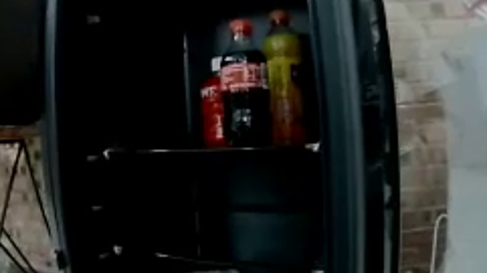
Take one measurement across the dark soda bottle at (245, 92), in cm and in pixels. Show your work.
True size ≈ 16.0 cm
Edge pixels: (238, 19), (250, 143)
Size in the image = √((250 − 238)² + (143 − 19)²) = 125 px
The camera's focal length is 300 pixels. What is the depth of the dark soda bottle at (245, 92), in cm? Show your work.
Distance from the camera = focal length × true size / size in the image = 300 × 16.0 / 125 = 38.4 cm
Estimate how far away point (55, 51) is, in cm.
34.4
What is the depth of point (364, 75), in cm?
17.1
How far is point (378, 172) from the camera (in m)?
0.17
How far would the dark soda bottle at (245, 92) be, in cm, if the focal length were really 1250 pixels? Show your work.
Distance from the camera = focal length × true size / size in the image = 1250 × 16.0 / 125 = 160.0 cm
